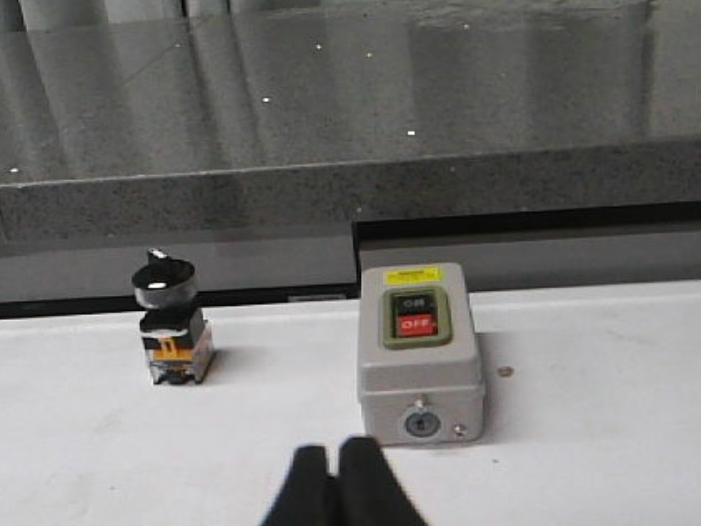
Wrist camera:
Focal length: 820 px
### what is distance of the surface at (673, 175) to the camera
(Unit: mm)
Approx. 476 mm

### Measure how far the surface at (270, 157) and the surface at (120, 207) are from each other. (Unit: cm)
Approx. 9.8 cm

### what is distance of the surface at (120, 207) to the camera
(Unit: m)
Approx. 0.508 m

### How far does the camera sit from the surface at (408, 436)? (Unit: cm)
Approx. 39.1 cm

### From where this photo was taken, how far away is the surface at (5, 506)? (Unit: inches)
Approx. 15.1 in

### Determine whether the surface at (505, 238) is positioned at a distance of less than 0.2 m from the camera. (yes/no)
No

